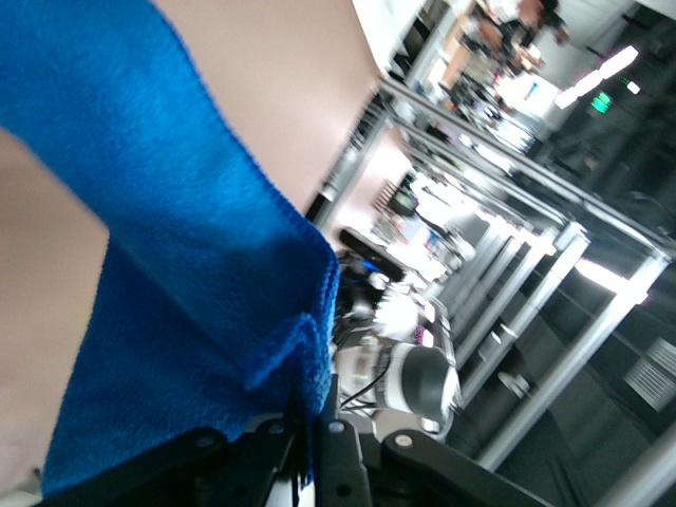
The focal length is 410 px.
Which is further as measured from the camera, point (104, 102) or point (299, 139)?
point (299, 139)

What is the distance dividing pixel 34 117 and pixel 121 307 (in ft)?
0.286

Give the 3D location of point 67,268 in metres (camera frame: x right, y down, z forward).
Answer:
(-0.401, 0.016, 0.594)

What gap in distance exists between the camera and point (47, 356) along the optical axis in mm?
669

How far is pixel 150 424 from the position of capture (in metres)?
0.166

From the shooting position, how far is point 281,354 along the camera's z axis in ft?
0.463

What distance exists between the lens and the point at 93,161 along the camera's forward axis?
178 millimetres

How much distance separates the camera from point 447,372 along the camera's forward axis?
0.537 meters

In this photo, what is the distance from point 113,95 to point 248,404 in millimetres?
137

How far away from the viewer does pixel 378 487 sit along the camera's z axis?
10.8cm

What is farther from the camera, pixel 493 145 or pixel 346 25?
pixel 493 145

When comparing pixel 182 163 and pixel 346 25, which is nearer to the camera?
pixel 182 163

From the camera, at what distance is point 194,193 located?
0.184 meters

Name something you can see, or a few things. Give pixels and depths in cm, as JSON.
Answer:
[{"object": "towel", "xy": [160, 264], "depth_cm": 18.6}]

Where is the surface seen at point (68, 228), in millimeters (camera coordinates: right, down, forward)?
(-371, -40, 552)

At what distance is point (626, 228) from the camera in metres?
1.307

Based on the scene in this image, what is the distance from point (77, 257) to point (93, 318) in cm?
50.5

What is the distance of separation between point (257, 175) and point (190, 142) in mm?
33
